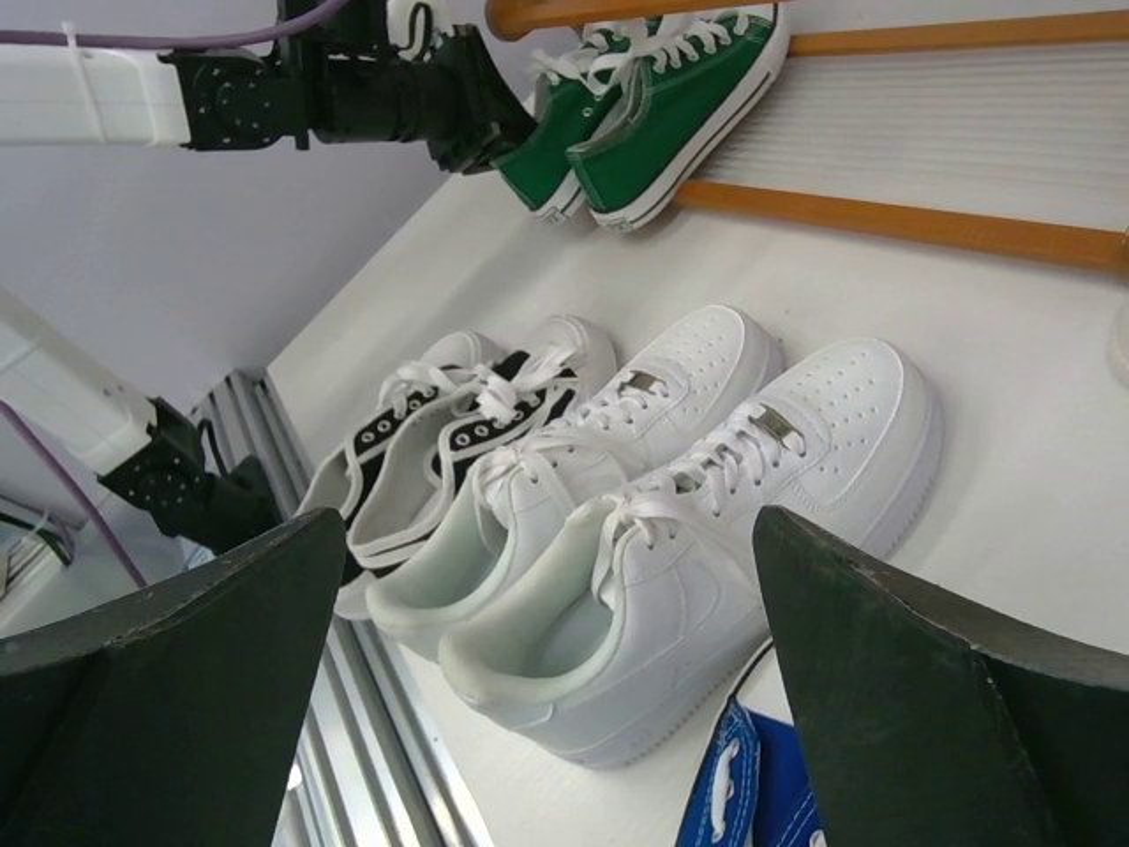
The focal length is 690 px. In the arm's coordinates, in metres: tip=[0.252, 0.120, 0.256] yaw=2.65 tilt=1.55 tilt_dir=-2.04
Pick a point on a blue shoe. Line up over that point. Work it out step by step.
Blue shoe: at (750, 798)
Spot straight below the gripper: (813, 760)
Error right in the picture ≈ -0.019 m
Error up in the picture ≈ -0.022 m
Picture right, in the arm's axes = (cos(yaw), sin(yaw)) = (cos(2.65), sin(2.65)) = (-0.882, 0.472)
Picture up, in the arm's axes = (-sin(yaw), cos(yaw)) = (-0.472, -0.882)
Move = error right × picture right + error up × picture up = -0.019 × (-0.882, 0.472) + (-0.022) × (-0.472, -0.882) = (0.027, 0.010) m
Goal = tip + move = (0.252, 0.120) + (0.027, 0.010) = (0.279, 0.130) m
Length of the move = √(0.027² + 0.010²) = 0.029 m
Lined up before the move (within 0.02 m)? 0.029 ≥ 0.02, so no
